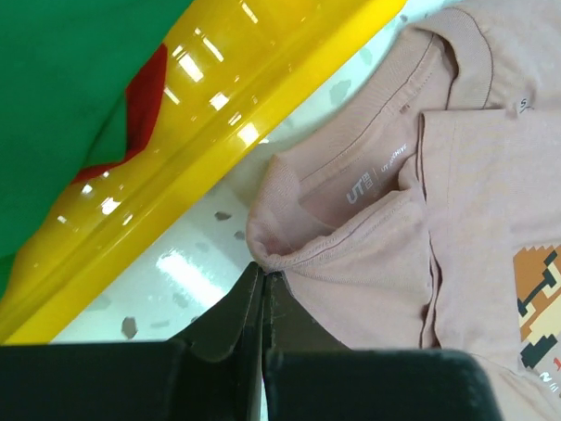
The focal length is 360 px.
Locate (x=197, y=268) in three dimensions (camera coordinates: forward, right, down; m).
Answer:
(0.209, -0.048, 0.033)

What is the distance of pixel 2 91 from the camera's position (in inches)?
4.88

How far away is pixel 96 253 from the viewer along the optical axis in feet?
0.464

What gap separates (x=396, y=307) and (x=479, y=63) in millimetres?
160

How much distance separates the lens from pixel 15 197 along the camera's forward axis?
142mm

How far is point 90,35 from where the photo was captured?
134mm

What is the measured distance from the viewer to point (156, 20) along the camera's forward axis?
14.0 centimetres

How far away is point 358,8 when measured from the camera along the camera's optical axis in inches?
5.63

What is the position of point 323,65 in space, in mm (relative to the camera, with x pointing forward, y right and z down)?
(141, 17, -57)

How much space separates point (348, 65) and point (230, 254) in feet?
0.421

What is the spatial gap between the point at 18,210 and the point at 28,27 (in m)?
0.069

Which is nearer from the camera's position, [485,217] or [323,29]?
[323,29]

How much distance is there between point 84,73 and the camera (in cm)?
13.5

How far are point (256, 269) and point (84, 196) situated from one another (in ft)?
0.338

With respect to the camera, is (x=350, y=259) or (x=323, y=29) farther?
(x=350, y=259)

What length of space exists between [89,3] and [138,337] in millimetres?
168

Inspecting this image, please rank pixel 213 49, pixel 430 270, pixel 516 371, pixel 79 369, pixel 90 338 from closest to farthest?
1. pixel 79 369
2. pixel 213 49
3. pixel 90 338
4. pixel 430 270
5. pixel 516 371

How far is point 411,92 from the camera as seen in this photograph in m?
0.214

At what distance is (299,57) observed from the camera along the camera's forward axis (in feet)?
0.495

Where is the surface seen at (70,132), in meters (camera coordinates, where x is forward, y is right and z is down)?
(0.137, -0.079, -0.030)

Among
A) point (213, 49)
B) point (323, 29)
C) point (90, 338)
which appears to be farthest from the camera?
point (90, 338)

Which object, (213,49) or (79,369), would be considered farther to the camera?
(213,49)

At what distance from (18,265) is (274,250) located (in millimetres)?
126
